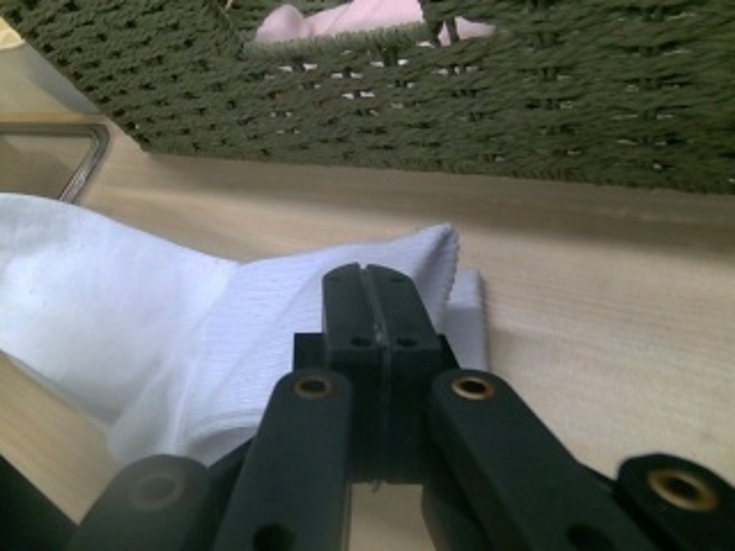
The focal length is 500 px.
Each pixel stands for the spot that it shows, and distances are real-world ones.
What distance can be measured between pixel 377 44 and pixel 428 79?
21mm

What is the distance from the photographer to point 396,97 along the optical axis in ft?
0.619

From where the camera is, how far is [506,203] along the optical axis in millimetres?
202

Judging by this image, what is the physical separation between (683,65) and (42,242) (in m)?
0.256

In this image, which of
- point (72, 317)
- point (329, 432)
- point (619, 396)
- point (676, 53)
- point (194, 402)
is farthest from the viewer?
point (72, 317)

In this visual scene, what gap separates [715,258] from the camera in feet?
0.542

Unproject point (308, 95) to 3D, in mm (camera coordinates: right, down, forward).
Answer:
(-25, -75, 207)

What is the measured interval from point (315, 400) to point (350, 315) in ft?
0.088

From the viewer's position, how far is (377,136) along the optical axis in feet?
0.703

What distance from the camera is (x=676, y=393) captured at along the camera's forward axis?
0.152 meters

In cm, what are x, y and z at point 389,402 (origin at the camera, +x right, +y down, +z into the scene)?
(0.3, 2.1, 8.1)

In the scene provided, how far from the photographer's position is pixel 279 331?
167mm

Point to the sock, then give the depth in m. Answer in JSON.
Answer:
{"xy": [118, 311], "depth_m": 0.208}

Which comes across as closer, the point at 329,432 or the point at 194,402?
the point at 329,432

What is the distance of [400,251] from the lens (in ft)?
0.533

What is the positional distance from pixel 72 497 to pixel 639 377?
0.778 ft

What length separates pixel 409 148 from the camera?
0.697 feet

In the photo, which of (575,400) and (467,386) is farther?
(575,400)
